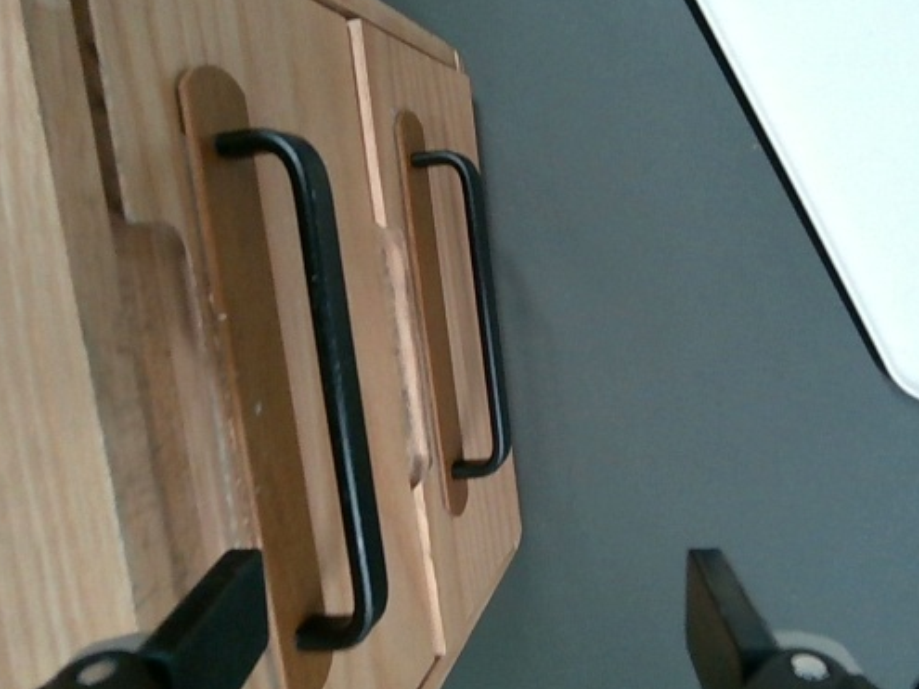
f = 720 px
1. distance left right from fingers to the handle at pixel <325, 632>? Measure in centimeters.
left: 5.2
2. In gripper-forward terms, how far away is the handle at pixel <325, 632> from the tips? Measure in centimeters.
6.9
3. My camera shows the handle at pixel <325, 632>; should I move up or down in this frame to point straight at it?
down
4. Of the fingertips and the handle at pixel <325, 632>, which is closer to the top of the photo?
the fingertips
